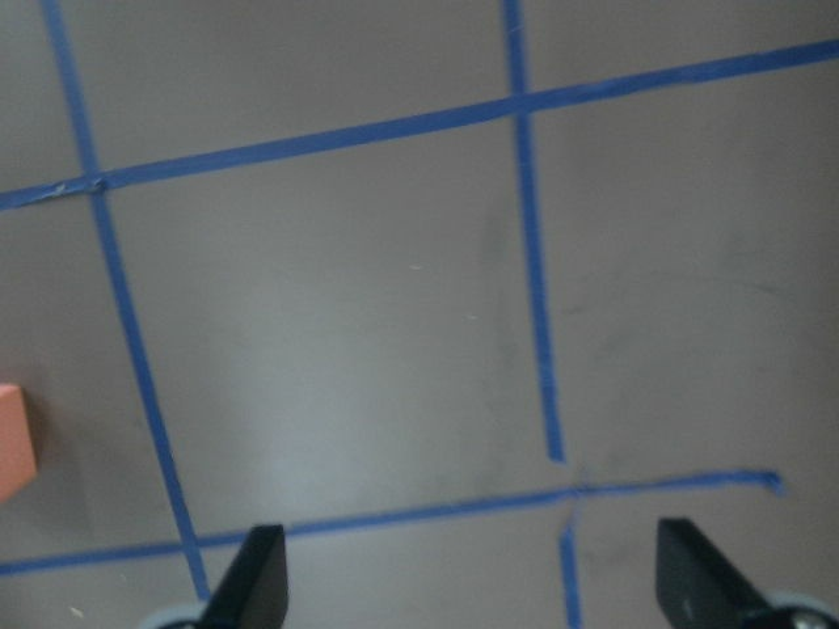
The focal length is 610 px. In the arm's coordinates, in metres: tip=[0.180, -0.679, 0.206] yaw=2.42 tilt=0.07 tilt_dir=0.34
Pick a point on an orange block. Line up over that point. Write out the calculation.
Orange block: at (19, 471)
Where the gripper would land: (457, 354)
Offset right in the picture ~ -0.271 m
Offset up in the picture ~ -0.066 m
Picture right, in the arm's axes = (cos(yaw), sin(yaw)) = (cos(2.42), sin(2.42)) = (-0.751, 0.661)
Picture up, in the arm's axes = (-sin(yaw), cos(yaw)) = (-0.661, -0.751)
Move = offset right * picture right + offset up * picture up = -0.271 * (-0.751, 0.661) + (-0.066) * (-0.661, -0.751) = (0.247, -0.130) m
New position = tip + move = (0.180, -0.679) + (0.247, -0.130) = (0.427, -0.809) m
Distance to move = sqrt(0.247**2 + (-0.130)**2) = 0.279 m
Lined up before the move (within 0.02 m)? 0.279 >= 0.02, so no
